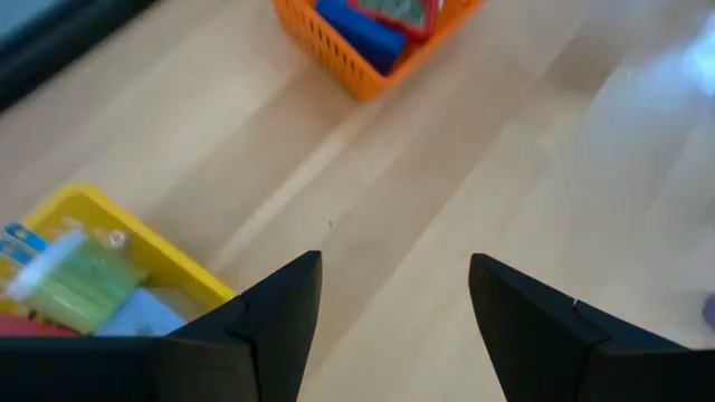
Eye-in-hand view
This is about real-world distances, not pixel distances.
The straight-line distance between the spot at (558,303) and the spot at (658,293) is 30.0 centimeters.
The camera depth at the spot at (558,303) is 7.2 centimeters.
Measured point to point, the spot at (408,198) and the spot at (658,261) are 22.2 centimeters apart.
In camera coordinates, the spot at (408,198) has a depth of 25.7 centimeters.
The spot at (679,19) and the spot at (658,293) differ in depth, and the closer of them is the spot at (658,293).
